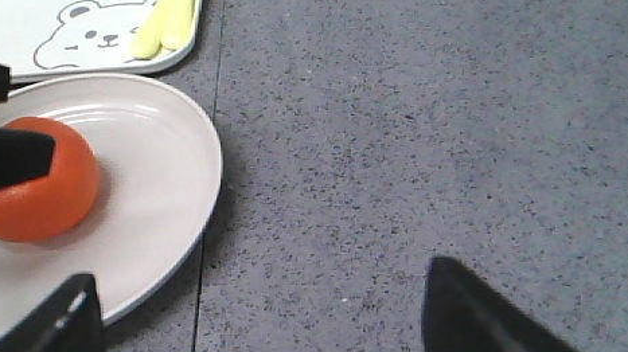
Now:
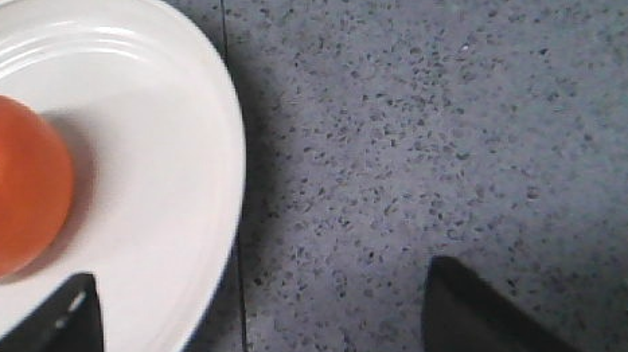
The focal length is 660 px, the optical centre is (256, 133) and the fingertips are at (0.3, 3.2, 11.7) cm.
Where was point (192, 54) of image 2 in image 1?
[193, 127]
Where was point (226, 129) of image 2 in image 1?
[208, 172]
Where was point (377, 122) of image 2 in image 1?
[306, 184]
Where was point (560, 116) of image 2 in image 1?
[417, 191]
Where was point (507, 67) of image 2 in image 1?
[390, 163]
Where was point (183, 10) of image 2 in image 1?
[194, 99]
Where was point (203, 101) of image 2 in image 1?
[196, 154]
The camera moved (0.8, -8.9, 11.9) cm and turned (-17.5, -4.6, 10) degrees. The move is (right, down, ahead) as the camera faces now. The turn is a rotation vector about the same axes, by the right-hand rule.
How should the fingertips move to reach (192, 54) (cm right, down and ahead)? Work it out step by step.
In image 1: (193, 127)
Lens distortion: small
Corrected for the turn = (193, 127) rotated by (17.5, 4.6, -10) degrees = (226, -73)
Parallax in y = -73 − 54 = -127 px
Pixels from centre = -73 − 133 = -206 px
Depth = (focal length × move down − pixels from centre × move ahead) / parallax = (660 × (-8.9) − (-206) × 11.9) / (-127) = (-5874 − (-2451.4)) / (-127) = -3422.6 / (-127) = 26.9 cm
Right of the camera = (x − centre x) × depth / focal length = (192 − 256) × 26.9 / 660 = -2.6 cm
Down from the camera = (y − centre y) × depth / focal length = (54 − 133) × 26.9 / 660 = -3.2 cm
Offset = (right, down, depth) − fingertips = (-2.6, -3.2, 26.9) − (0.3, 3.2, 11.7) = (-2.9, -6.4, 15.2) cm
Would closing now pinch that exact spot? no
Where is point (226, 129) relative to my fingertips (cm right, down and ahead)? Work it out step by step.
In image 1: (208, 172)
Lens distortion: small
Corrected for the turn = (208, 172) rotated by (17.5, 4.6, -10) degrees = (250, -29)
Parallax in y = -29 − 129 = -158 px
Pixels from centre = -29 − 133 = -162 px
Depth = (focal length × move down − pixels from centre × move ahead) / parallax = (660 × (-8.9) − (-162) × 11.9) / (-158) = (-5874 − (-1927.8)) / (-158) = -3946.2 / (-158) = 25.0 cm
Right of the camera = (x − centre x) × depth / focal length = (226 − 256) × 25.0 / 660 = -1.1 cm
Down from the camera = (y − centre y) × depth / focal length = (129 − 133) × 25.0 / 660 = -0.2 cm
Offset = (right, down, depth) − fingertips = (-1.1, -0.2, 25.0) − (0.3, 3.2, 11.7) = (-1.4, -3.4, 13.3) cm
Would closing now pinch that exact spot? no
